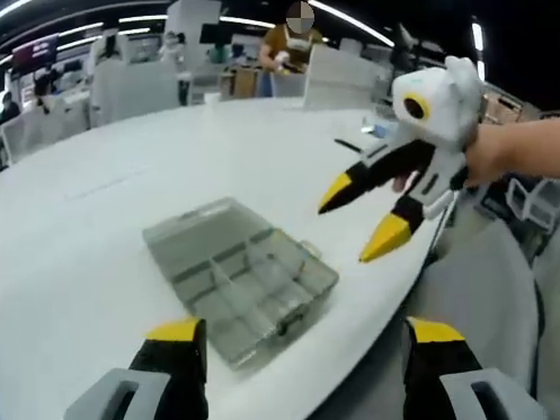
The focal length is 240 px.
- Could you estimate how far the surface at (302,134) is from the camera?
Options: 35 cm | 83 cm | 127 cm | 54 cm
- 83 cm
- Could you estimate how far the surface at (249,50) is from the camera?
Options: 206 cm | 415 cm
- 415 cm
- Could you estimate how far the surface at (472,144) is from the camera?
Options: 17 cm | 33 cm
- 17 cm
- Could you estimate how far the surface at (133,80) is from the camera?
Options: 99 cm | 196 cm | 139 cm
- 99 cm
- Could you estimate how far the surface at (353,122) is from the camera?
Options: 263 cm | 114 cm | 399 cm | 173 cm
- 114 cm
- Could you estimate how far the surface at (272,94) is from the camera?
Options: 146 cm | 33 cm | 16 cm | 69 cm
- 146 cm
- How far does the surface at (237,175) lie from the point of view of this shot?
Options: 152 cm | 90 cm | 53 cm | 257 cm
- 53 cm
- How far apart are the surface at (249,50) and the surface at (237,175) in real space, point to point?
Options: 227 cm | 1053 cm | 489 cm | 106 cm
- 489 cm
